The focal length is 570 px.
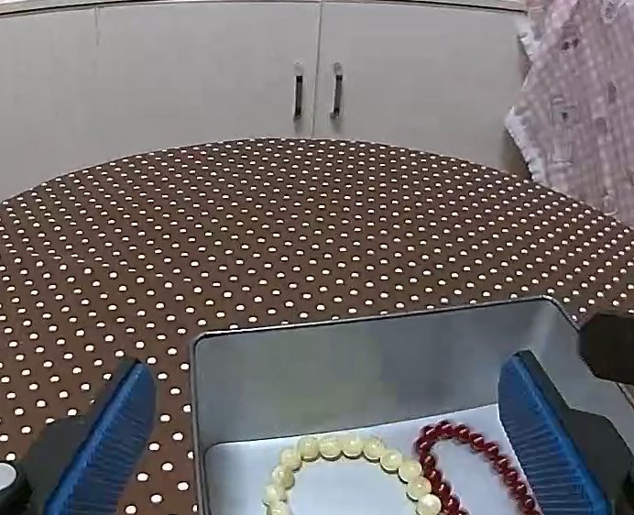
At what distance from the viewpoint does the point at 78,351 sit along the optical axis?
263 mm

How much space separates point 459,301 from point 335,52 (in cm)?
72.4

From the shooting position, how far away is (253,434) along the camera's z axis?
225 mm

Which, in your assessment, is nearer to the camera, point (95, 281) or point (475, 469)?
point (475, 469)

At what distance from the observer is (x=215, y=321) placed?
0.957 ft

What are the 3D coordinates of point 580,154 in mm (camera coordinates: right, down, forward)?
(496, -188, 975)

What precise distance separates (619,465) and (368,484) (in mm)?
150

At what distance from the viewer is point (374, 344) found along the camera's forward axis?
206 millimetres

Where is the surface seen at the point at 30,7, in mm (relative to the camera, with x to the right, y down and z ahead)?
(-469, -396, 772)

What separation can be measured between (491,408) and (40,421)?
204mm

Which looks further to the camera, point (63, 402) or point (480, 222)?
point (480, 222)

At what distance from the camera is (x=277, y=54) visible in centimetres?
91.3

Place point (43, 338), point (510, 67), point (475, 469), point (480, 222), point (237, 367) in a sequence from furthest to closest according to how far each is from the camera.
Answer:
point (510, 67), point (480, 222), point (43, 338), point (475, 469), point (237, 367)

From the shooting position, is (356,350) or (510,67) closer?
(356,350)

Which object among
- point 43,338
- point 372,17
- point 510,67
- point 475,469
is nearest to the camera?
point 475,469

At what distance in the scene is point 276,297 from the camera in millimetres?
312

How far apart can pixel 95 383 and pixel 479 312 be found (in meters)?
0.174

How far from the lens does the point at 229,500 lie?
0.203 m

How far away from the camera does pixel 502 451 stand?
0.226 m

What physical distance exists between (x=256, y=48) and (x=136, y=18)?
20.8 cm

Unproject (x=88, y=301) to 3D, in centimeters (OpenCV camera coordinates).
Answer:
(-12.6, 2.6, 29.4)

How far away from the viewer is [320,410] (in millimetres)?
223

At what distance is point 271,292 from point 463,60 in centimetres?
82.6
